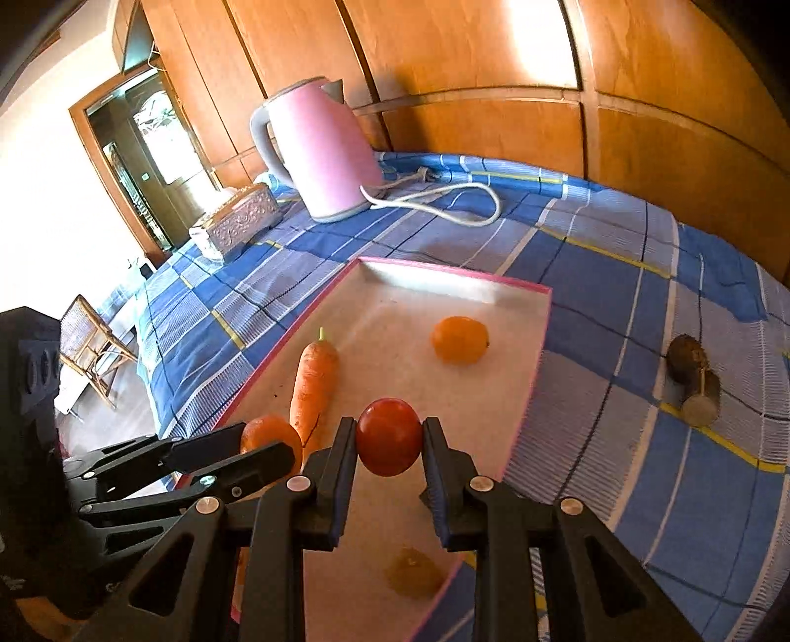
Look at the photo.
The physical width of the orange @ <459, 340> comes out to 39 millimetres.
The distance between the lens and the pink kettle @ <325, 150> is 373 millimetres.
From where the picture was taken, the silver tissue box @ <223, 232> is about 475 millimetres away.
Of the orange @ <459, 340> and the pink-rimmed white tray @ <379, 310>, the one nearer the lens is the orange.
